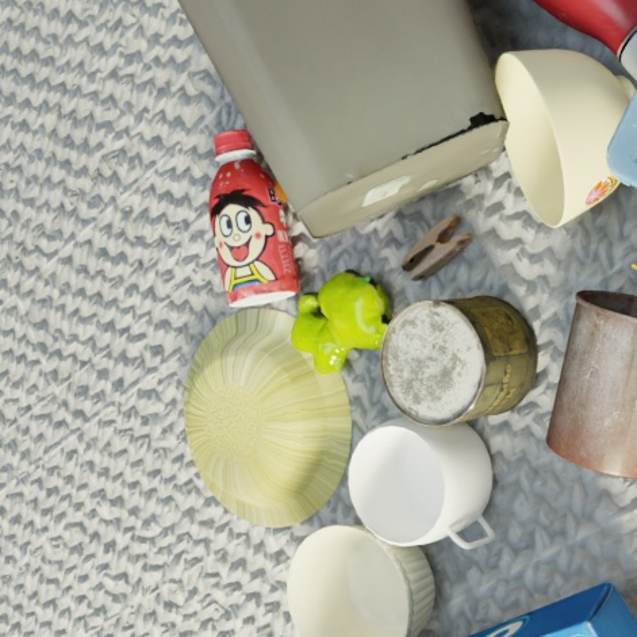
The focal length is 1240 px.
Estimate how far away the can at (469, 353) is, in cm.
89.1
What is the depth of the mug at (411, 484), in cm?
91.5
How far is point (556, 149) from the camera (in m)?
0.784
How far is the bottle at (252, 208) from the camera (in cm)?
99.7
